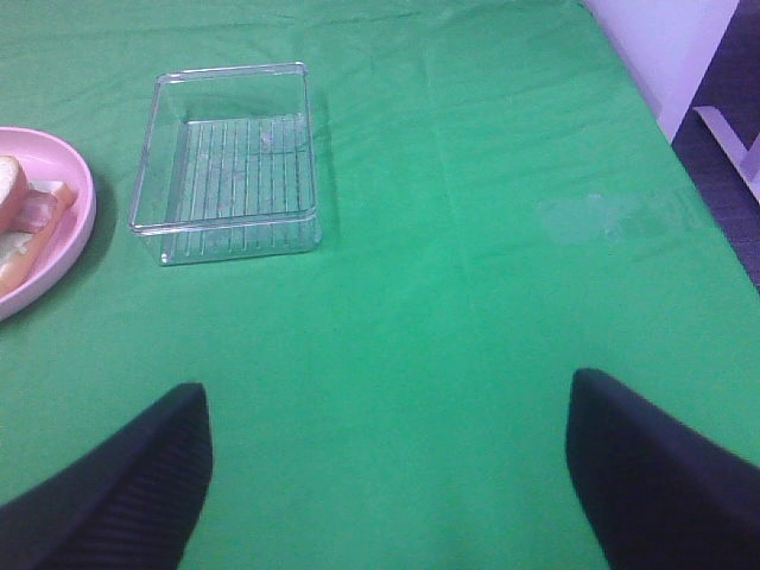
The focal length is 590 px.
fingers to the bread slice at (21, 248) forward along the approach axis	31.2 centimeters
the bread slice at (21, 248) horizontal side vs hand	left
